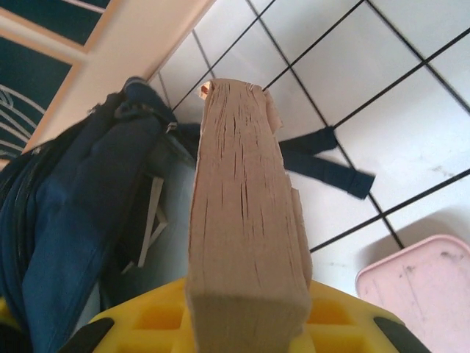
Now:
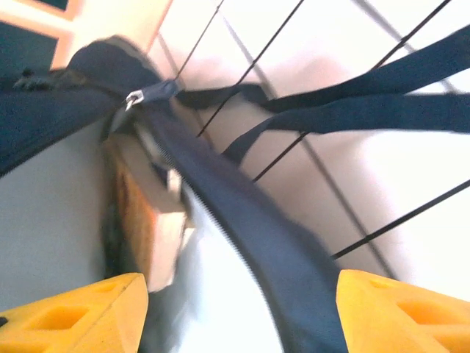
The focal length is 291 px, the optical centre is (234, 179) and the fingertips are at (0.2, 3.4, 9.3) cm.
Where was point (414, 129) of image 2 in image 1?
[328, 183]
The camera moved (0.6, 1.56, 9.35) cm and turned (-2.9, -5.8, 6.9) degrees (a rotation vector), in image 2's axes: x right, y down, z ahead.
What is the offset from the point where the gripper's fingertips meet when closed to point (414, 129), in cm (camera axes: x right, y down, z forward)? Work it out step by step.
In image 1: (328, 183)
Lens distortion: small
Without the rotation = (328, 183) rotated by (2.9, 5.8, -6.9) degrees = (361, 155)
Disparity in x = 361 - 414 = -53 px
Pixels from centre = 361 - 234 = 127 px
Depth = (focal length * move right - pixels from centre * move ahead) / disparity = (291 * 0.6 - 127 * 9.35) / (-53) = (174.6 - 1187.45) / (-53) = -1012.85 / (-53) = 19.1 cm
Right of the camera ~ 11.9 cm
Down from the camera ~ -3.4 cm
Offset = (right, down, depth) - fingertips = (11.9, -3.4, 19.1) - (0.2, 3.4, 9.3) = (11.7, -6.8, 9.8) cm
If I closed now, would that point be between the fingertips? no
